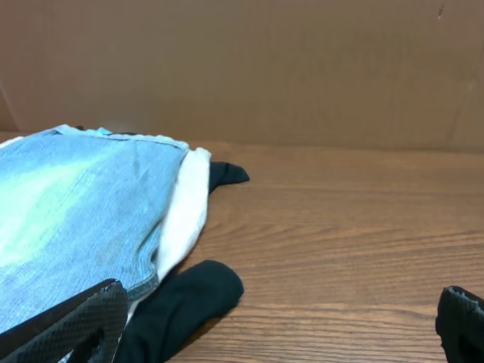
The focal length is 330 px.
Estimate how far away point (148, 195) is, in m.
0.35
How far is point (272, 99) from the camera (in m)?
0.58
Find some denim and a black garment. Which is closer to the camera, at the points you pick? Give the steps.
Denim: at (67, 193), depth ≈ 33.5 cm
Black garment: at (197, 293), depth ≈ 27.2 cm
Comparison: 27.2 < 33.5
Closer to the camera: black garment
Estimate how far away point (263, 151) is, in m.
0.59
